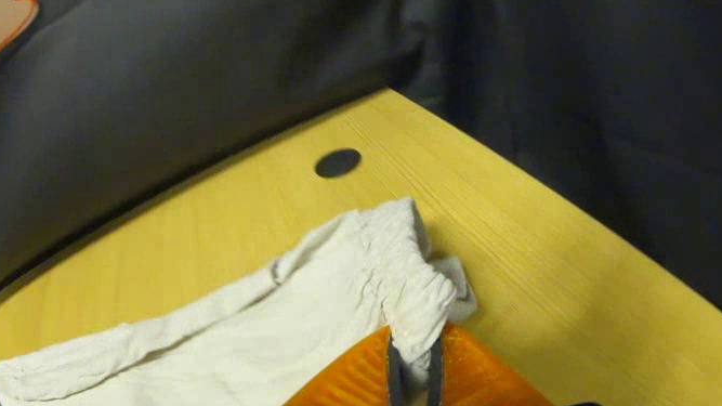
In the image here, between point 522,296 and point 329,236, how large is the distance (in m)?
0.14

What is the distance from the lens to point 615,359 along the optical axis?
15.0 centimetres

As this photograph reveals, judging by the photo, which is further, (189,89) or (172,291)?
(189,89)

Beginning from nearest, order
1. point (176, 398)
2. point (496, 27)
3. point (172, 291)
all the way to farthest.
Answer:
1. point (176, 398)
2. point (172, 291)
3. point (496, 27)

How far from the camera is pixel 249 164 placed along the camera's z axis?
0.44 m

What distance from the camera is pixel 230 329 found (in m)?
0.22

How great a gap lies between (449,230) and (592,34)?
0.48m

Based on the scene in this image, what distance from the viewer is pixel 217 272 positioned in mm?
303

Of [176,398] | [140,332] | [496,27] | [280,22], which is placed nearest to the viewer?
[176,398]

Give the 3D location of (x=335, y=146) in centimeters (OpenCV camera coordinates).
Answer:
(-3.3, -7.7, 41.7)

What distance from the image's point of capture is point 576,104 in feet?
1.67

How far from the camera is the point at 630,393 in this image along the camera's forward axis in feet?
0.42

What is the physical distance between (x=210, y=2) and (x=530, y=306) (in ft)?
1.57

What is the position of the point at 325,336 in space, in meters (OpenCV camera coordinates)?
(-0.023, 0.090, 0.192)

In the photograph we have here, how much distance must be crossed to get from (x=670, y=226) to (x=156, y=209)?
0.80 m

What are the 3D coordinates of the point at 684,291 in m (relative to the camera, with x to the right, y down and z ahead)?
(0.225, 0.079, 0.158)

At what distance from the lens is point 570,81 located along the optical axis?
49.8 cm

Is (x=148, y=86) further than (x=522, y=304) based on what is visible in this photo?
Yes

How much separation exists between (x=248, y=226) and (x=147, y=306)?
148mm

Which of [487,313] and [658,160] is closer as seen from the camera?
[487,313]

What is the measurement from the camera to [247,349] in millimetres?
204

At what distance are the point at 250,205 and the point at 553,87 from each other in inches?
21.96

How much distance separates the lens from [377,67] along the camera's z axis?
0.48 meters
